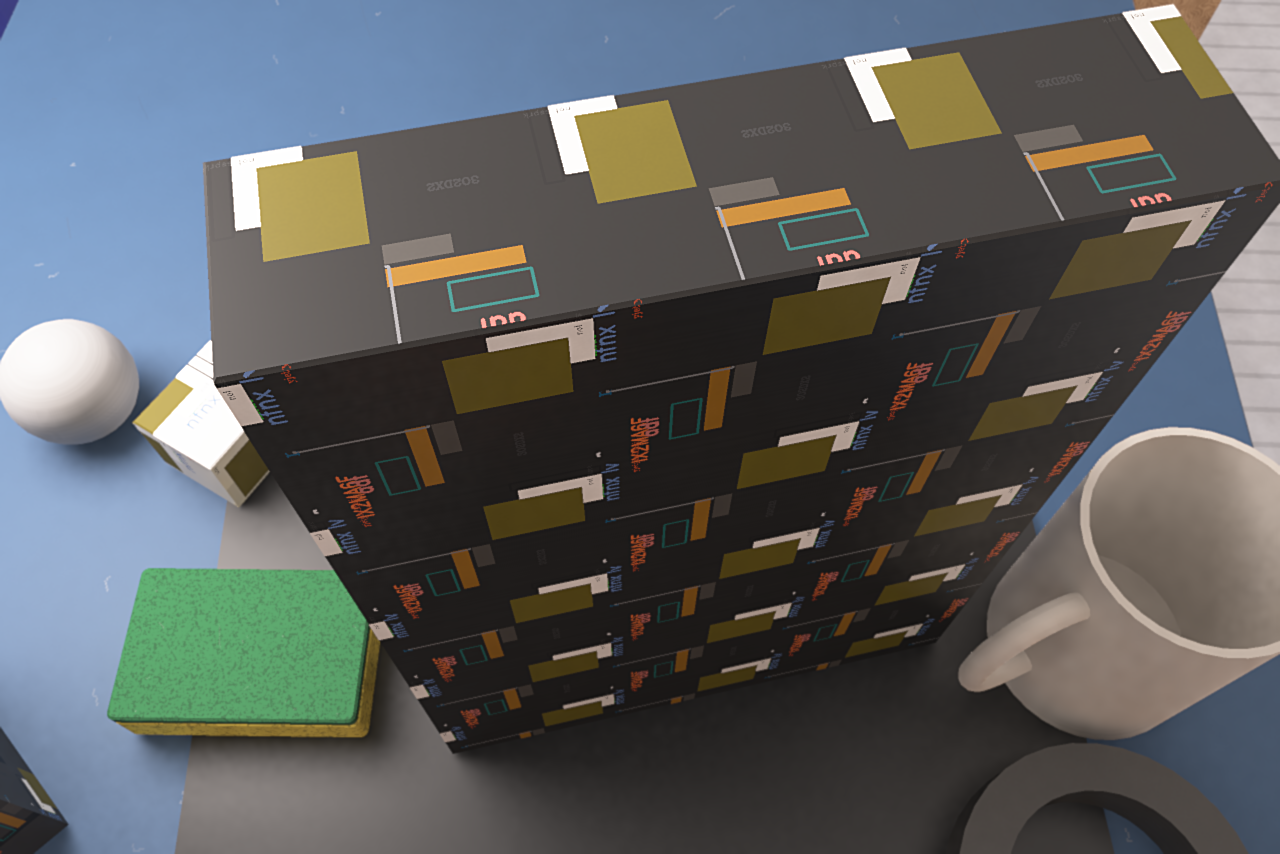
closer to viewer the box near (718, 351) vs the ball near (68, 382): The box.
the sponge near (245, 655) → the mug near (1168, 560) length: 38.0 cm.
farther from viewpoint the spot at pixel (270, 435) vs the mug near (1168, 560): The mug near (1168, 560).
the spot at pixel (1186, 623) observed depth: 45.7 cm.
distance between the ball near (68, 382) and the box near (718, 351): 36.4 cm.
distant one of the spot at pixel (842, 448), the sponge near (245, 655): The sponge near (245, 655).
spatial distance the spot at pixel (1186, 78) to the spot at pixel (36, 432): 46.3 cm.
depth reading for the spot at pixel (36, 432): 47.9 cm.
